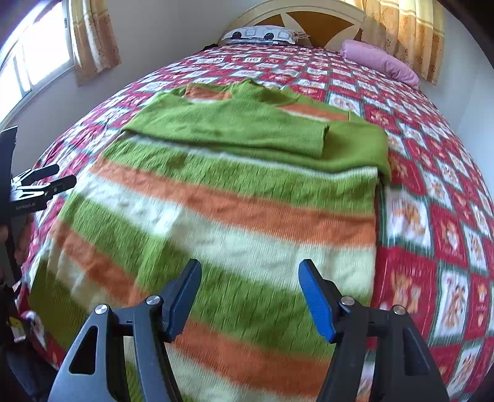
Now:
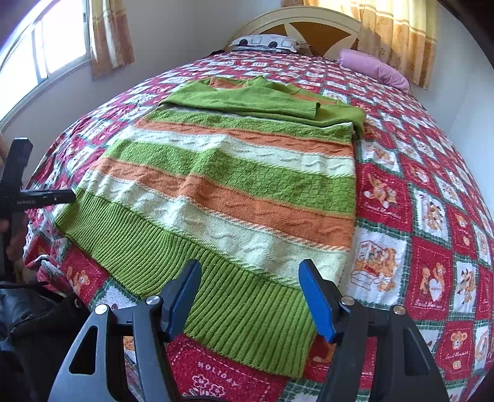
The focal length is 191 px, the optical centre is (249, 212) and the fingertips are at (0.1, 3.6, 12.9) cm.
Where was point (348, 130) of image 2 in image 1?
[371, 182]
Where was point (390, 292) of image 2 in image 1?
out of view
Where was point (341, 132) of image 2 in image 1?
[360, 191]
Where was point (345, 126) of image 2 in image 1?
[367, 176]
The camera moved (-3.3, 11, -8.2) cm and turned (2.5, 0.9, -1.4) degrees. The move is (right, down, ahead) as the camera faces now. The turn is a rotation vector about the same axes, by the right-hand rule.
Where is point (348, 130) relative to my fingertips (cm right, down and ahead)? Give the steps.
In image 1: (371, 182)
Lens distortion: too large to triangulate
Depth ≈ 24.9 cm
Right of the camera ≈ 15.6 cm
Down from the camera ≈ -12.9 cm
Offset = (right, down, depth) − fingertips = (15.6, -12.9, 24.9) − (0.1, 3.6, 12.9) = (15.5, -16.5, 12.0) cm
Between the fingers? no
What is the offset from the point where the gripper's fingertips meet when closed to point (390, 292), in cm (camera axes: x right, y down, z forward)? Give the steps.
In image 1: out of view, so can't triangulate
Depth ≈ 13.5 cm
Right of the camera ≈ 13.7 cm
Down from the camera ≈ 7.7 cm
Offset = (right, down, depth) − fingertips = (13.7, 7.7, 13.5) − (0.1, 3.6, 12.9) = (13.6, 4.1, 0.6) cm
Between the fingers? no
